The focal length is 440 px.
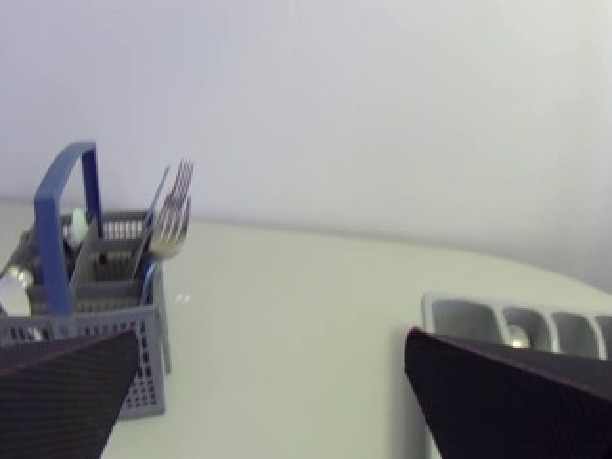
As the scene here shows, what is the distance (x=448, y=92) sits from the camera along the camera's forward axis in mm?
674

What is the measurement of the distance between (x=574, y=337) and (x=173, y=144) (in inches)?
27.85

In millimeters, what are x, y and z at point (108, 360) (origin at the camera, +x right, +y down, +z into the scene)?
(-41, 27, 81)

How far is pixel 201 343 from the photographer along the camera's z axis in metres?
0.456

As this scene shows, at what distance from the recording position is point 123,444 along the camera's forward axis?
310 millimetres

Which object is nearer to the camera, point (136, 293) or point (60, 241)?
point (60, 241)

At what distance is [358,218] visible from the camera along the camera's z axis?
0.772m

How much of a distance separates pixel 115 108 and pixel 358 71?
17.63 inches

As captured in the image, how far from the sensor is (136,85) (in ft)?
2.361

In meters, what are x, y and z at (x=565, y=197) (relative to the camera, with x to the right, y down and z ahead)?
(0.488, -0.058, 0.713)

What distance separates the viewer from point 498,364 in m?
0.067

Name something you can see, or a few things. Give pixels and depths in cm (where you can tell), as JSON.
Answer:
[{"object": "organizer", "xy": [546, 331], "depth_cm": 42.2}, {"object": "basket", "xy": [75, 297]}]

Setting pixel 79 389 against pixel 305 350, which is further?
pixel 305 350

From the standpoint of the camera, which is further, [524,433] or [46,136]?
[46,136]

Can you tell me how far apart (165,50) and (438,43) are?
468 millimetres

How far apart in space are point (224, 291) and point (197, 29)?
446 mm

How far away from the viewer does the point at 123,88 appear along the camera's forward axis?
72.5cm

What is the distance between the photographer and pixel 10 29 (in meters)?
0.687
